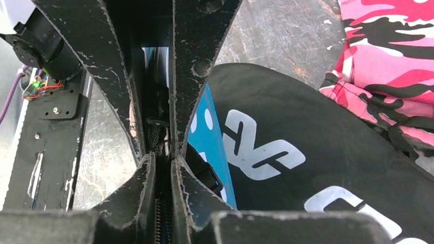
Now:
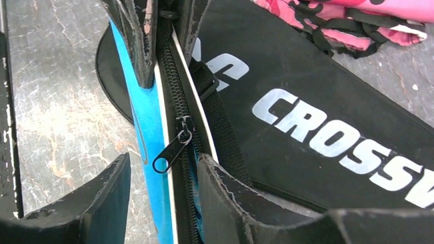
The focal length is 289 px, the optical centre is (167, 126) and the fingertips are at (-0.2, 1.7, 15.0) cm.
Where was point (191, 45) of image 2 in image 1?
[181, 150]
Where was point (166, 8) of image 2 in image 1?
[155, 117]
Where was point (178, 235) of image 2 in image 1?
out of view
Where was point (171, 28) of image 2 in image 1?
[164, 132]
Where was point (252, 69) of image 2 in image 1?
[309, 160]
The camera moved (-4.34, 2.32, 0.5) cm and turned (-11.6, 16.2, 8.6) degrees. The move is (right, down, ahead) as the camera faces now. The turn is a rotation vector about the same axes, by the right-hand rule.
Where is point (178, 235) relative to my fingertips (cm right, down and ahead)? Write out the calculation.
Match in image 1: out of view, so can't triangulate
Depth: about 14.0 cm
Right of the camera = (x - centre x) * depth / focal length = (178 - 167) * 14.0 / 289 = 0.5 cm
Down from the camera = (y - centre y) * depth / focal length = (235 - 126) * 14.0 / 289 = 5.3 cm
Offset = (right, down, depth) - fingertips = (0.5, 5.3, 14.0) - (-0.2, 1.7, 15.0) = (0.7, 3.6, -1.0) cm
Between the fingers? maybe
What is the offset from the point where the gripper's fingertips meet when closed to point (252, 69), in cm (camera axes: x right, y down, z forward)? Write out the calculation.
Match in image 1: (309, 160)
Lens distortion: small
With the camera's turn undone = (309, 160) rotated by (11.6, -16.2, -8.6) degrees = (217, 87)
Disparity in x = 217 - 252 = -35 px
Pixels from centre = 217 - 167 = 50 px
Depth = (focal length * move right - pixels from centre * move ahead) / disparity = (289 * (-4.34) - 50 * 0.5) / (-35) = (-1254.26 - 25) / (-35) = -1279.26 / (-35) = 36.6 cm
Right of the camera = (x - centre x) * depth / focal length = (252 - 167) * 36.6 / 289 = 10.8 cm
Down from the camera = (y - centre y) * depth / focal length = (69 - 126) * 36.6 / 289 = -7.2 cm
Offset = (right, down, depth) - fingertips = (10.8, -7.2, 36.6) - (-0.2, 1.7, 15.0) = (11.0, -8.9, 21.6) cm
Between the fingers? no
